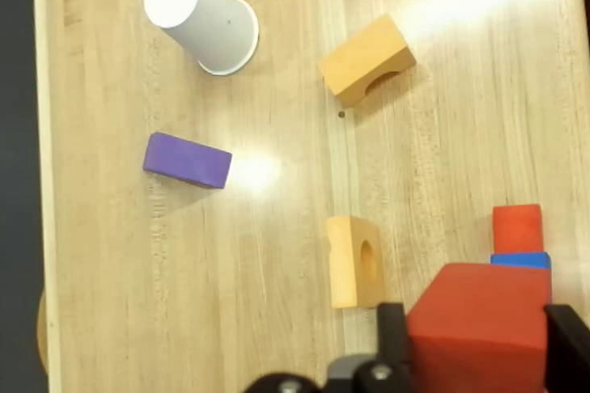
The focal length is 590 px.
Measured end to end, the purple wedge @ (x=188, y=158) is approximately 3.2 inches.
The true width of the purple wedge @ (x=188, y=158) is 1.6 inches.
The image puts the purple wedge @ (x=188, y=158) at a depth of 22.8 inches.
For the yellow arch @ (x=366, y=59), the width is 1.8 inches.
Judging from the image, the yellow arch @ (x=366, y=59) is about 3.0 inches long.
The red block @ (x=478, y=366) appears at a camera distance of 5.7 inches.
